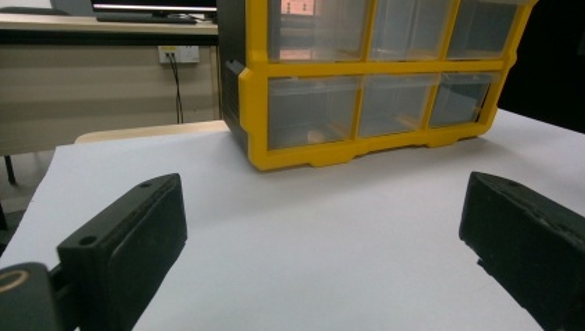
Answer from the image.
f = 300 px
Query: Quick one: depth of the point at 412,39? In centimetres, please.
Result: 35.5 cm.
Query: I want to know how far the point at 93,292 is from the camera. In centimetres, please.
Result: 6.0 cm.
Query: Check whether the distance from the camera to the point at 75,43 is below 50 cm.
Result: No.
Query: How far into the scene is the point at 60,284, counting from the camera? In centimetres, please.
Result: 6.0 cm.
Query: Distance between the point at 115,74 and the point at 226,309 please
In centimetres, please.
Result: 166.0 cm.
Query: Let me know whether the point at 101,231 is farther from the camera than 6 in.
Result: No.
